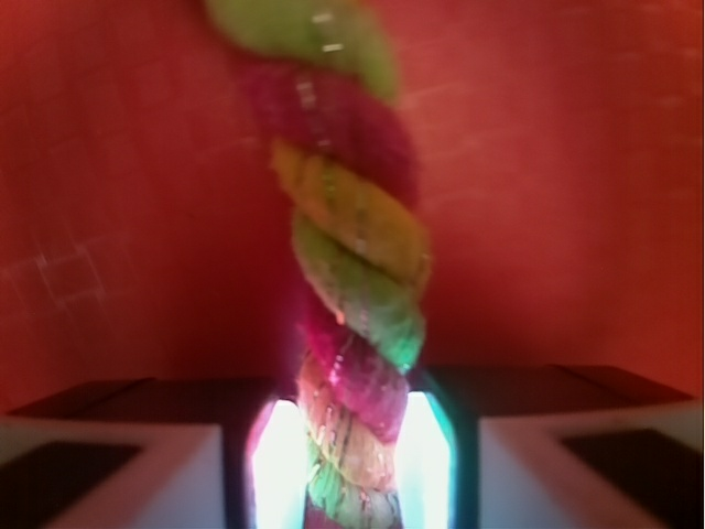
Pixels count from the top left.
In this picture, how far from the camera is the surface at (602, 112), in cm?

6.4 cm

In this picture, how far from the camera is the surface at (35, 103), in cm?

6.3 cm

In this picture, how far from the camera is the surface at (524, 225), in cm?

6.9 cm

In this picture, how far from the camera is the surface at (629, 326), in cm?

7.5 cm

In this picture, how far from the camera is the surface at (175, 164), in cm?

6.6 cm

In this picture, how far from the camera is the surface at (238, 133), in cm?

6.4 cm

